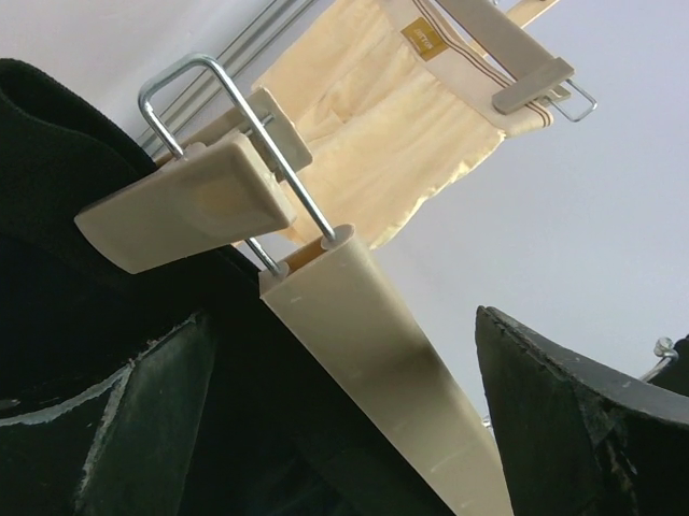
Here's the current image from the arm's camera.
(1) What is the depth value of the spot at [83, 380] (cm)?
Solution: Somewhere near 8.9 cm.
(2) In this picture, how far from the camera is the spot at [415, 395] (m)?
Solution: About 0.138 m from the camera.
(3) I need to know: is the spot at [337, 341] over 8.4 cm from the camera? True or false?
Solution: True.
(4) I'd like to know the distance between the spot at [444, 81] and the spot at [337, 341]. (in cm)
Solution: Just about 33.9 cm.
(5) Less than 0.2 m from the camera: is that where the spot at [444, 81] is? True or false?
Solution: False.
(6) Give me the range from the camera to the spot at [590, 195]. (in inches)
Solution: 24.9 in, roughly.
